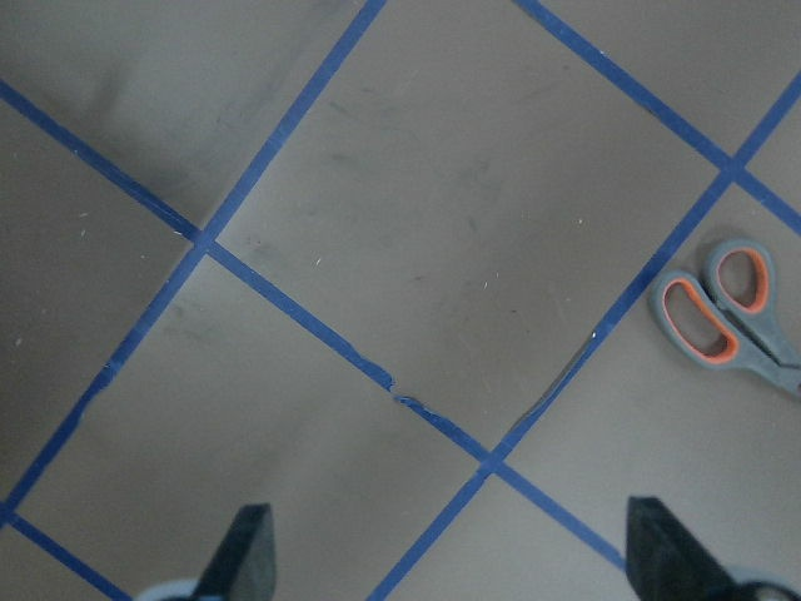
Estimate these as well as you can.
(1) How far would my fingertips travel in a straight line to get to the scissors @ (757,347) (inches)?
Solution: Roughly 11.5 inches.
